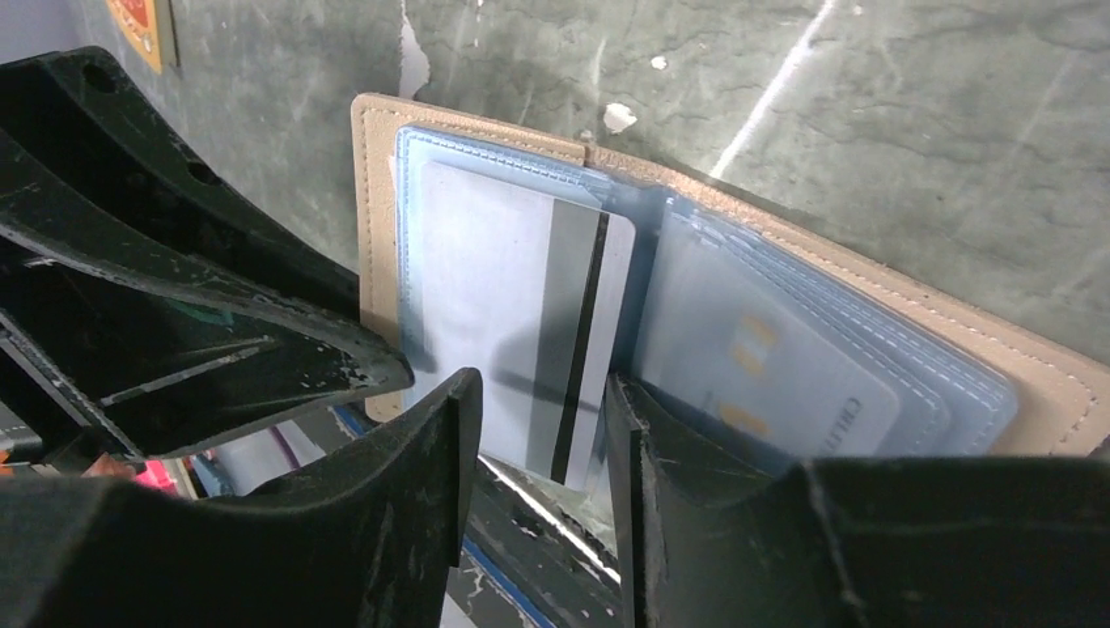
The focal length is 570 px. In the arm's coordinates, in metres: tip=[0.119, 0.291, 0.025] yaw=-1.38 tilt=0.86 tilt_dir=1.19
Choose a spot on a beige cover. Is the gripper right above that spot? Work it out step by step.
Beige cover: pixel (1062, 424)
Going straight down, the gripper lands at: (543, 382)
Error right in the image ~ 0.098 m
Error up in the image ~ 0.028 m (measured parallel to the ground, though from here the point appears below the landing spot)
Image right, in the arm's axes = (cos(yaw), sin(yaw)) = (cos(-1.38), sin(-1.38)) = (0.190, -0.982)
Image up, in the arm's axes = (-sin(yaw), cos(yaw)) = (0.982, 0.190)
Move = error right * image right + error up * image up = 0.098 * (0.190, -0.982) + 0.028 * (0.982, 0.190) = (0.046, -0.091) m
Target = tip + move = (0.119, 0.291) + (0.046, -0.091) = (0.165, 0.200) m
Distance to move = sqrt(0.046**2 + (-0.091)**2) = 0.102 m
Lined up (within 0.02 m)? 0.102 >= 0.02, so no
